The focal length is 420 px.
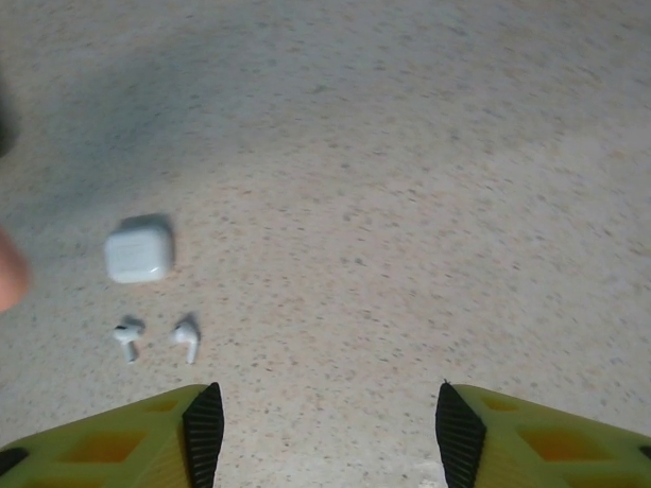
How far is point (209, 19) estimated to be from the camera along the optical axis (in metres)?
0.34

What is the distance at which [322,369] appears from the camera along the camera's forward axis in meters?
0.29

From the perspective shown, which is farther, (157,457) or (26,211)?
(26,211)

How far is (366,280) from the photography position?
0.28 meters

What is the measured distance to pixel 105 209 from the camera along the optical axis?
0.36 metres

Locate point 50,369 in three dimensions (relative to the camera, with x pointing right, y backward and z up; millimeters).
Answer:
(-252, -373, -115)

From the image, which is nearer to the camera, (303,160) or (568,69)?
(568,69)

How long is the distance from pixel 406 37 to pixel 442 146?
0.267ft

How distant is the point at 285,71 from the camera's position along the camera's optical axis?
12.36 inches

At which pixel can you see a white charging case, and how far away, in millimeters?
[140,254], 322 millimeters

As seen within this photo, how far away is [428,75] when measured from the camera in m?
0.28

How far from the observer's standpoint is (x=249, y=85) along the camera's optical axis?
12.72 inches

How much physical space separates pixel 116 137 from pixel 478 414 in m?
0.38

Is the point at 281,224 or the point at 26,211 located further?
the point at 26,211

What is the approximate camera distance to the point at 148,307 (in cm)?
34.1

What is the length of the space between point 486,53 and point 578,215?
0.12 m

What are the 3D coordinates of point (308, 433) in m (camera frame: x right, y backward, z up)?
(-0.012, -0.291, -0.134)

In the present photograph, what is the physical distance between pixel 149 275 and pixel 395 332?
19.4 cm
